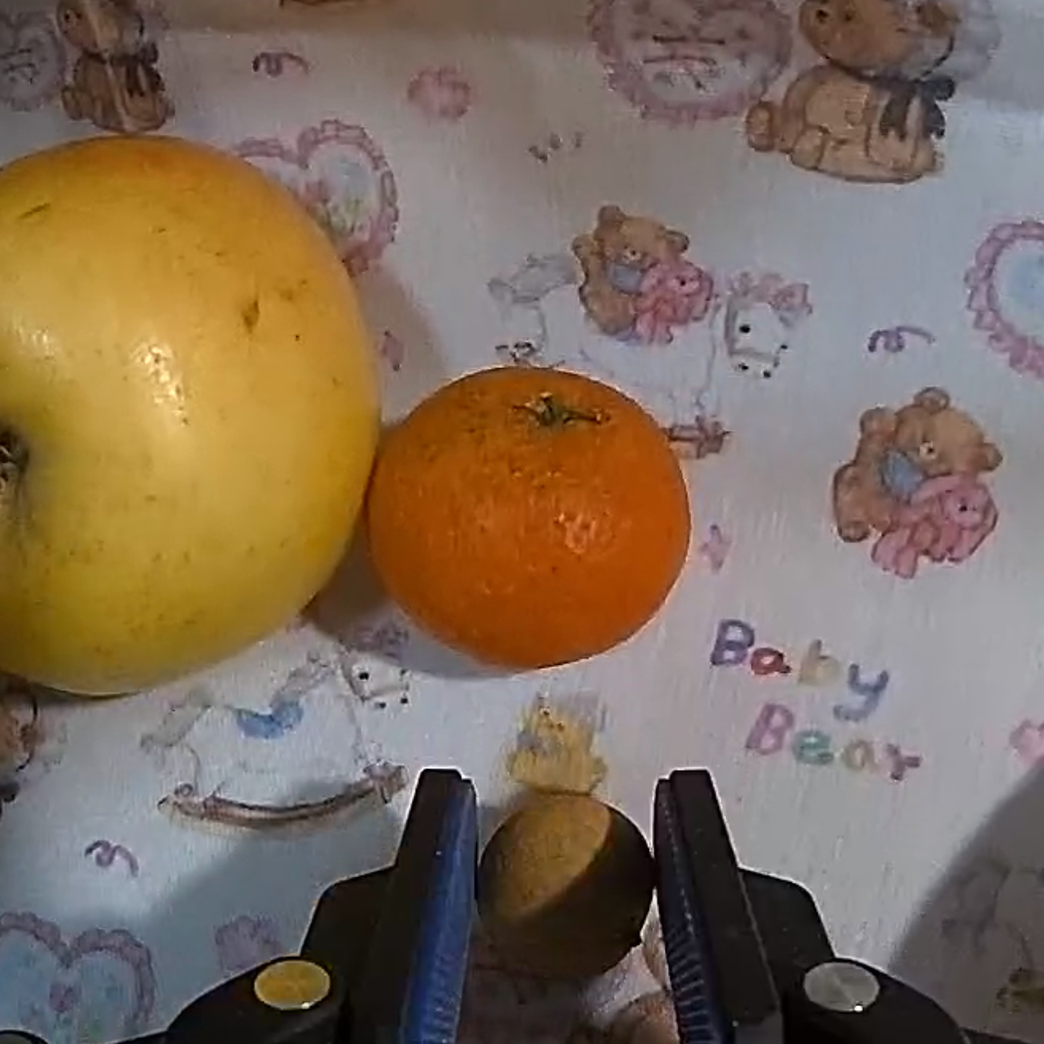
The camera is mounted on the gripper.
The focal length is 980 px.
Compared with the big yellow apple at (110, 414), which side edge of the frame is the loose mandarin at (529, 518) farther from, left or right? left
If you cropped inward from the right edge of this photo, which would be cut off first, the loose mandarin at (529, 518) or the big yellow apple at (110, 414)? the loose mandarin
